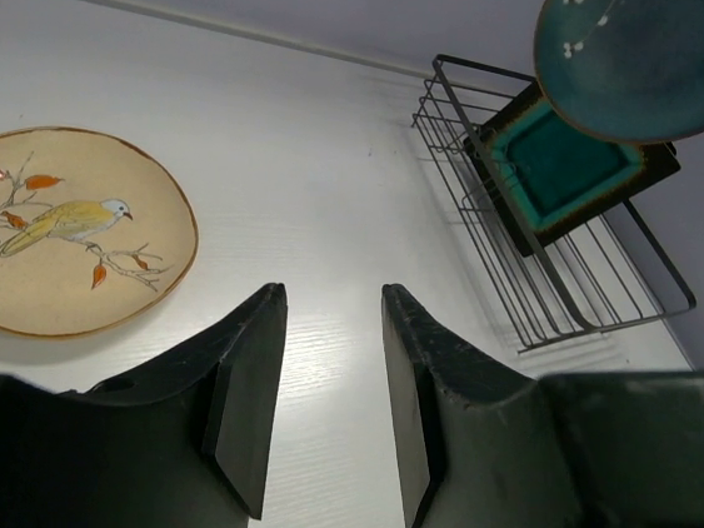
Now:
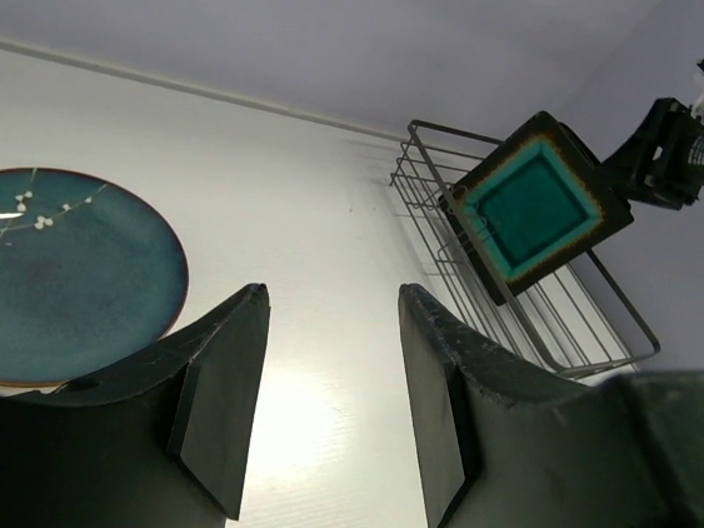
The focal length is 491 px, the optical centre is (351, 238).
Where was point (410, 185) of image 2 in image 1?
[434, 127]
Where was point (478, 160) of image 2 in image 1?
[508, 99]
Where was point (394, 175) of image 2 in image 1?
[416, 116]
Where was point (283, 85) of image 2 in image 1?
[296, 16]
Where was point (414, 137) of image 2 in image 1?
[439, 73]
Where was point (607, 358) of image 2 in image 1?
[638, 315]
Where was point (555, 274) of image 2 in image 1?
[587, 225]
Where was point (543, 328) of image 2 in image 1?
[570, 279]
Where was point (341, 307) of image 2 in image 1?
[360, 260]
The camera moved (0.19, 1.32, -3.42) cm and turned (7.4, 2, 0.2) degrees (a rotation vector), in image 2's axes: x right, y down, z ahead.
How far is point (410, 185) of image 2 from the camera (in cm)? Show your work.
Same point in image 1: (434, 127)
Lens distortion: small
Corrected for the turn = (434, 127) rotated by (-7.4, -2, -0.2) degrees = (415, 192)
Shift in y = 192 - 185 = 7 px, too small to triangulate
Estimated depth ≈ 81.0 cm
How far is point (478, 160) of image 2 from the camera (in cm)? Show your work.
Same point in image 1: (508, 99)
Lens distortion: small
Corrected for the turn = (508, 99) rotated by (-7.4, -2, -0.2) degrees = (485, 166)
Shift in x = 485 - 478 = 7 px, too small to triangulate
Estimated depth ≈ 101.2 cm
